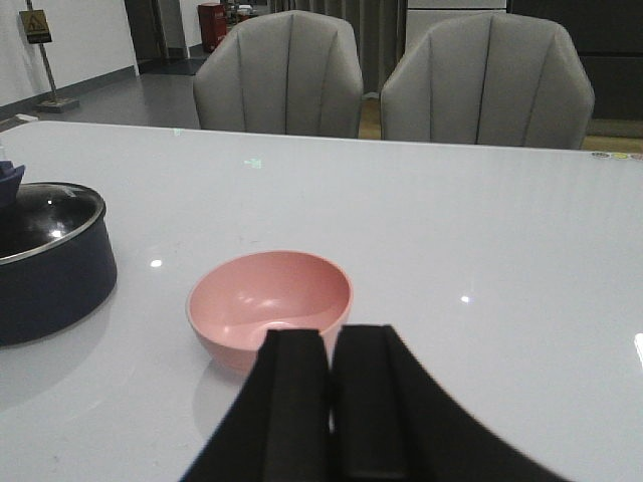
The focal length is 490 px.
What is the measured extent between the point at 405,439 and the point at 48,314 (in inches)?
17.80

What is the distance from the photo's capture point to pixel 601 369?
402 mm

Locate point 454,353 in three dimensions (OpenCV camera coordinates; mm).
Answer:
(116, 106, 422)

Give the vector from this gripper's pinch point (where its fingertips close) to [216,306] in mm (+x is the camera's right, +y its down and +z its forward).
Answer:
(-90, 34, 306)

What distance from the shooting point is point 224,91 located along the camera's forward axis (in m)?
1.36

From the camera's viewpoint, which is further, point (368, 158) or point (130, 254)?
point (368, 158)

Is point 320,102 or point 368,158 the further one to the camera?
point 320,102

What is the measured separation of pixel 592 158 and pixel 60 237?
2.542 ft

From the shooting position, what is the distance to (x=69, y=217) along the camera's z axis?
19.16 inches

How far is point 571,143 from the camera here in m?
1.10

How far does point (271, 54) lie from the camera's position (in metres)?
1.37

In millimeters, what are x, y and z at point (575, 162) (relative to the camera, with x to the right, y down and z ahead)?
(410, -108, 797)

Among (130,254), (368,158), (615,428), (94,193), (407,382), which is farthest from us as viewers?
(368,158)

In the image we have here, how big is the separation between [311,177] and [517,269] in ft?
1.15

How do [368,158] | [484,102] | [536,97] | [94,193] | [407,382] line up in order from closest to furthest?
[407,382]
[94,193]
[368,158]
[536,97]
[484,102]

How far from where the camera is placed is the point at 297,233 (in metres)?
0.61

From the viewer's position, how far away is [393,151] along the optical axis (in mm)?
869

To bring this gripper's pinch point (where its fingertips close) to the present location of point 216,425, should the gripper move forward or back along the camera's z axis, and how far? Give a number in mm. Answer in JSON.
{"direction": "forward", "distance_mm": 247}

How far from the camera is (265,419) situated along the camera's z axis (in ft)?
0.26

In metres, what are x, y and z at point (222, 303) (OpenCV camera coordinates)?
(-0.083, 0.064, 0.429)

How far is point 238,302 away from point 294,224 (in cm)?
21.4

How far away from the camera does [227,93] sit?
1.37 m

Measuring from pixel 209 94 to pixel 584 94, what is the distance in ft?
2.98

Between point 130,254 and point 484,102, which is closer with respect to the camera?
point 130,254

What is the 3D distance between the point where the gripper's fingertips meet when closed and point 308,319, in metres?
0.33

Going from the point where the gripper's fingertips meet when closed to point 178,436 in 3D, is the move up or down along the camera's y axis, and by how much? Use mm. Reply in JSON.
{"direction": "down", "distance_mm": 116}

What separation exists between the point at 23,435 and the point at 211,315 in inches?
6.10
